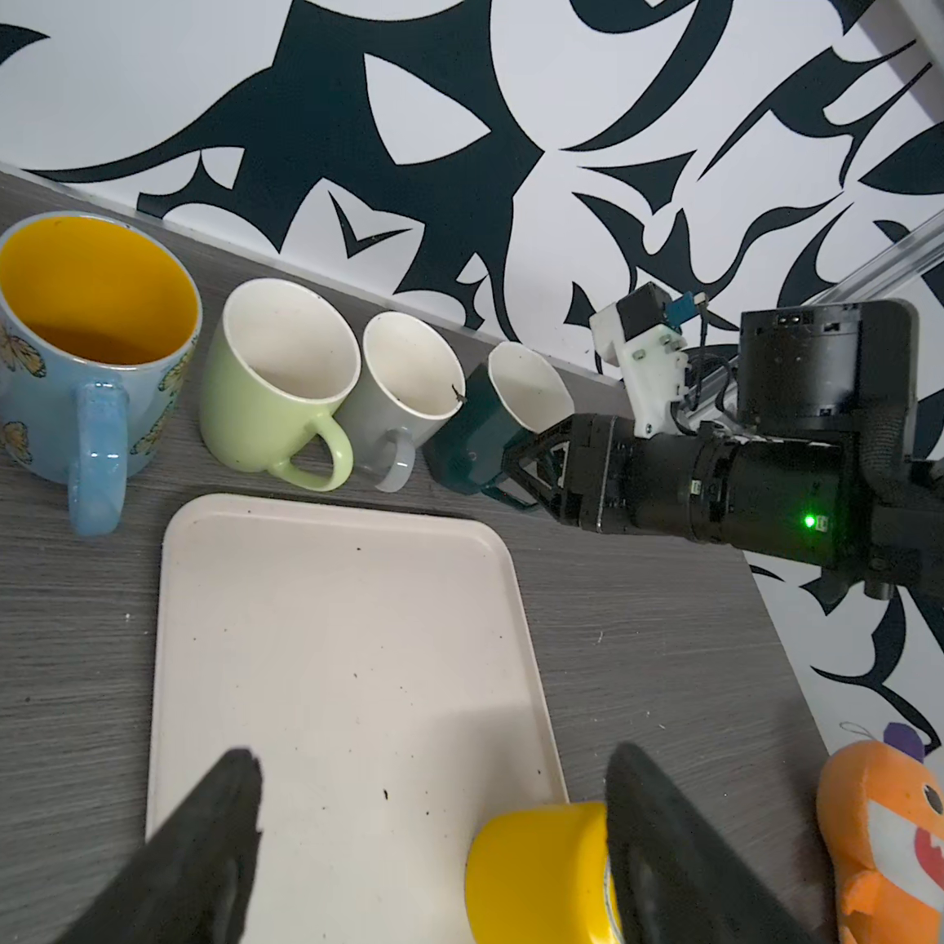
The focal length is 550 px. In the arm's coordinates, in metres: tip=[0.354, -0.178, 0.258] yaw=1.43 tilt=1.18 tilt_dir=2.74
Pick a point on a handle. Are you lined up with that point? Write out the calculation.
Handle: pixel (100, 399)
Where the gripper would land if lowered straight down: (149, 864)
Gap right in the picture ≈ -0.082 m
Gap up in the picture ≈ 0.149 m
Picture right, in the arm's axes = (cos(yaw), sin(yaw)) = (cos(1.43), sin(1.43)) = (0.140, 0.990)
Picture up, in the arm's axes = (-sin(yaw), cos(yaw)) = (-0.990, 0.140)
Move = gap right × picture right + gap up × picture up = -0.082 × (0.140, 0.990) + 0.149 × (-0.990, 0.140) = (-0.159, -0.060) m
Goal = tip + move = (0.354, -0.178) + (-0.159, -0.060) = (0.195, -0.238) m
Distance to move = √((-0.159)² + (-0.060)²) = 0.170 m
Lined up (within 0.02 m)? 0.170 ≥ 0.02, so no
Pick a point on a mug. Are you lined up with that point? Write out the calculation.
Mug: pixel (95, 300)
Where the gripper would land if lowered straight down: (149, 864)
Gap right in the picture ≈ -0.106 m
Gap up in the picture ≈ 0.227 m
Picture right, in the arm's axes = (cos(yaw), sin(yaw)) = (cos(1.43), sin(1.43)) = (0.140, 0.990)
Picture up, in the arm's axes = (-sin(yaw), cos(yaw)) = (-0.990, 0.140)
Move = gap right × picture right + gap up × picture up = -0.106 × (0.140, 0.990) + 0.227 × (-0.990, 0.140) = (-0.240, -0.073) m
Goal = tip + move = (0.354, -0.178) + (-0.240, -0.073) = (0.114, -0.251) m
Distance to move = √((-0.240)² + (-0.073)²) = 0.251 m
Lined up (within 0.02 m)? 0.251 ≥ 0.02, so no
